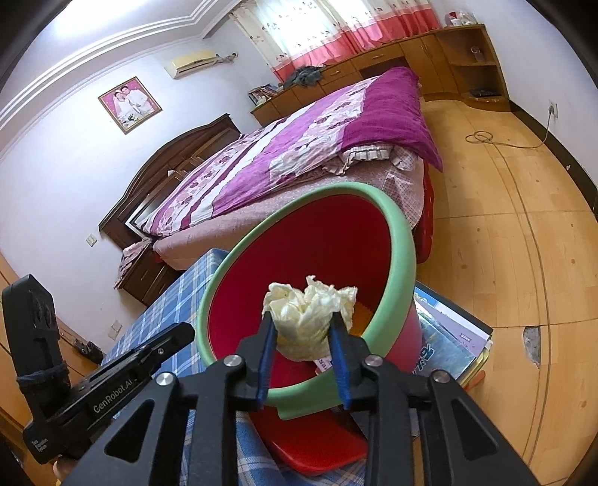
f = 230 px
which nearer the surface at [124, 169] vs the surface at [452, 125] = the surface at [452, 125]
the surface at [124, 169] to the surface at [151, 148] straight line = 0.4 meters
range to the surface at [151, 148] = 1.8 meters
